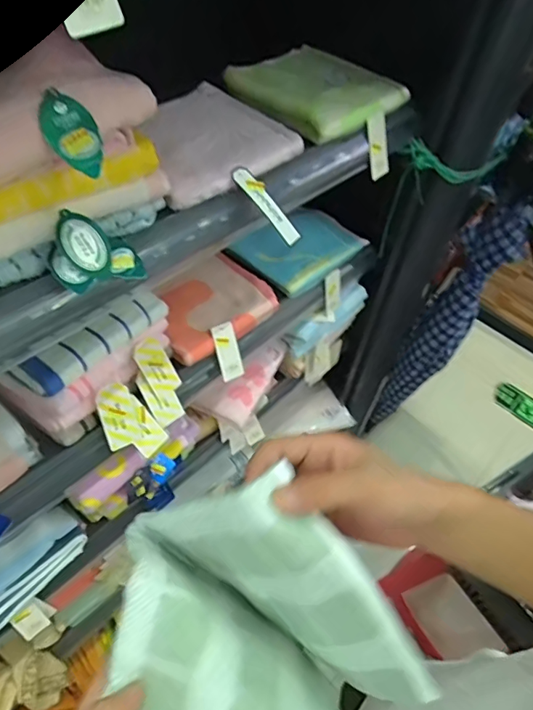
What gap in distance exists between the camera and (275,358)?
0.869m

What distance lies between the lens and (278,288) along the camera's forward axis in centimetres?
78.2

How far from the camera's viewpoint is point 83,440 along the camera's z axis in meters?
0.596

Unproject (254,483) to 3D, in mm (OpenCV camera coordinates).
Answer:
(-7, 79, 298)

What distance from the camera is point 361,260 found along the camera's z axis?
2.964ft

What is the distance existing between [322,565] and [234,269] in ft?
1.812

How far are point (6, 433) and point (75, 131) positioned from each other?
345 millimetres

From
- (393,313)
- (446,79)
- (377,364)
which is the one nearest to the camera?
(446,79)

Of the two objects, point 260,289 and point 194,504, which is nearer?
point 194,504

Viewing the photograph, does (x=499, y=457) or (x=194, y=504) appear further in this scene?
(x=499, y=457)

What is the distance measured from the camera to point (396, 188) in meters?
0.769

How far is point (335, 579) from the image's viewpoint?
11.72 inches

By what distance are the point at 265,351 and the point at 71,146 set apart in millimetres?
546

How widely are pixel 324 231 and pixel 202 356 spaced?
0.341 meters

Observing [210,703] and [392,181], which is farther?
[392,181]

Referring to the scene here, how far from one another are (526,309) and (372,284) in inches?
63.52

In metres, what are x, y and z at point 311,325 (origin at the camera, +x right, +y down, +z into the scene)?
(0.081, -0.052, 0.868)

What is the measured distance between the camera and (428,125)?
26.96 inches

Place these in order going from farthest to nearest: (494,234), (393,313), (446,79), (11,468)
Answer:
(393,313) → (494,234) → (446,79) → (11,468)

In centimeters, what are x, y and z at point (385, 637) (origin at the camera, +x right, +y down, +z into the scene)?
(7.4, 17.5, 30.3)

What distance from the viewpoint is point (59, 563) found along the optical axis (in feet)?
2.327

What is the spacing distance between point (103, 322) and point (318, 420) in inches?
29.76

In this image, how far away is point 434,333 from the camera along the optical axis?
1.071 m
